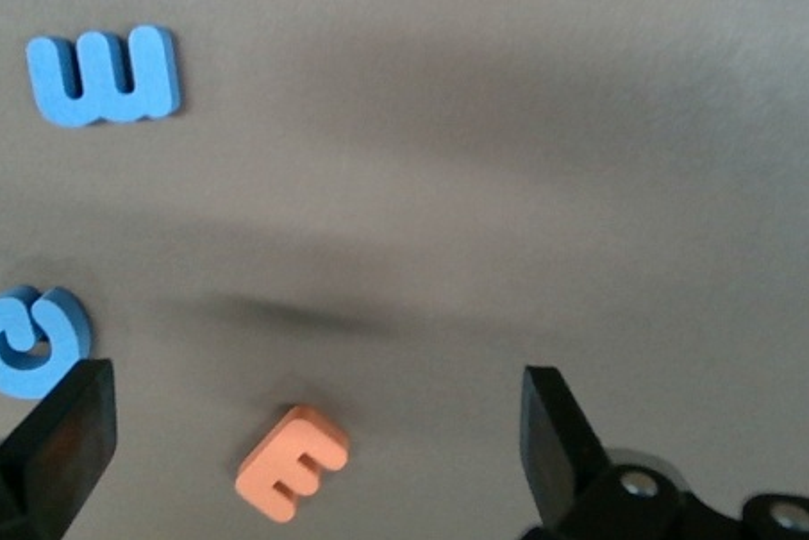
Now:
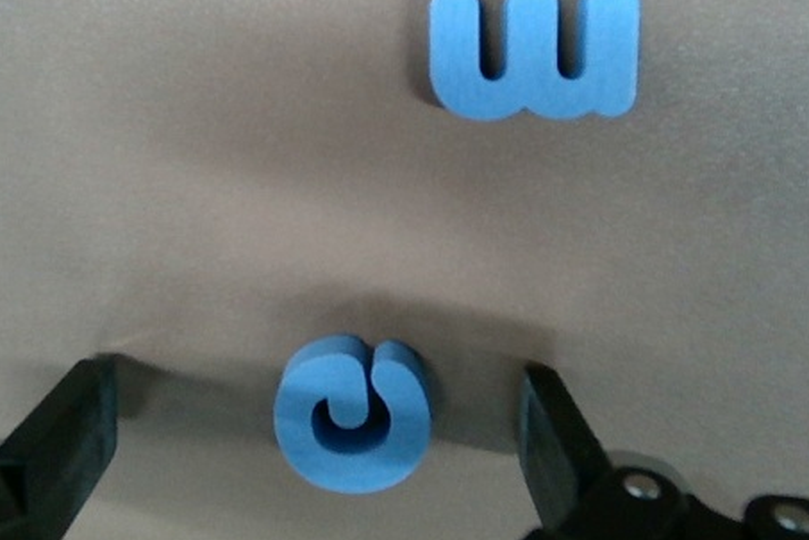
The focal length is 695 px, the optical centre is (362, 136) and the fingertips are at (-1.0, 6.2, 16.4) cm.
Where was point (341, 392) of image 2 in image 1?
[13, 325]
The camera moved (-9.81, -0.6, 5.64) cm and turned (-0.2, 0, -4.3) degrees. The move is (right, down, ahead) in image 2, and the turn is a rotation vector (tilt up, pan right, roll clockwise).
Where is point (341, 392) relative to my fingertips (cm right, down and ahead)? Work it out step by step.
In image 1: (13, 325)
Lens distortion: small
With the camera's turn undone = (13, 325) rotated by (0.2, 0, 4.3) degrees = (0, 296)
Parallax in x = 0 − 341 = -341 px
Pixels from centre = 0 − 362 = -362 px
Depth = (focal length × move right − pixels from centre × move ahead) ÷ parallax = (695 × (-9.81) − (-362) × 5.64) ÷ (-341) = (-6817.95 − (-2041.68)) ÷ (-341) = -4776.27 ÷ (-341) = 14.0 cm
Right of the camera = (x − centre x) × depth ÷ focal length = (341 − 362) × 14.0 ÷ 695 = -0.4 cm
Down from the camera = (y − centre y) × depth ÷ focal length = (392 − 136) × 14.0 ÷ 695 = 5.2 cm
From the fingertips = (right, down, depth) − fingertips = (-0.4, 5.2, 14.0) − (-1.0, 6.2, 16.4) = (0.6, -1.0, -2.4) cm
Would closing now pinch that exact spot? maybe
